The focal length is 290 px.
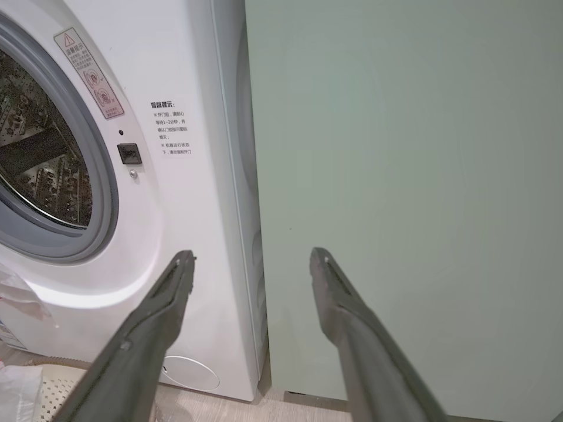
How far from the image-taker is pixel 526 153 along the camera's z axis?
0.24 meters

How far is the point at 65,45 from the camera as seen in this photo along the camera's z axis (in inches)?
9.28

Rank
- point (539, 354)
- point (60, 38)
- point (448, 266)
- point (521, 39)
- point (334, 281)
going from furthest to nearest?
point (539, 354)
point (448, 266)
point (60, 38)
point (521, 39)
point (334, 281)

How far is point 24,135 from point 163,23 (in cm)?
53.2

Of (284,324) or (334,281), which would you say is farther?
(284,324)

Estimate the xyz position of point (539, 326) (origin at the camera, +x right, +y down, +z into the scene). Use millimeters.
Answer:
(280, 126, 330)

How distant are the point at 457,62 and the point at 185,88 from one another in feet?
0.66

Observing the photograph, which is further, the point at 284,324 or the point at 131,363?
the point at 284,324

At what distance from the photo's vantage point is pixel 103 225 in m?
0.35

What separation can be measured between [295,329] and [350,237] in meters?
0.16

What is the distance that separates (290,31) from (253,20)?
2.8 centimetres

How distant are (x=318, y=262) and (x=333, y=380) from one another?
0.42 metres

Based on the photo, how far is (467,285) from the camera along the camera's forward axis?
0.31m

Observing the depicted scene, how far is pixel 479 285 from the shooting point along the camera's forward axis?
30.9cm

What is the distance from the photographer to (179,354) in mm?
457

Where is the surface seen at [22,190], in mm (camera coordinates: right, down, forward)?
(-477, -39, 468)

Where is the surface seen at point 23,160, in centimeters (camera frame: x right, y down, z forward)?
(-50.8, -10.1, 50.0)

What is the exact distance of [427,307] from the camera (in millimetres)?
332

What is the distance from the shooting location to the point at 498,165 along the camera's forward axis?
243mm

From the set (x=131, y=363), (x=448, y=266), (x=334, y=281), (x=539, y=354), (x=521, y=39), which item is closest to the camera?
(x=131, y=363)

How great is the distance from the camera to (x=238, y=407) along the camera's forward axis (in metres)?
0.53

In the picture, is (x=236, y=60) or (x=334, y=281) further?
(x=236, y=60)

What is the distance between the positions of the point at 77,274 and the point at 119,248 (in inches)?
4.86
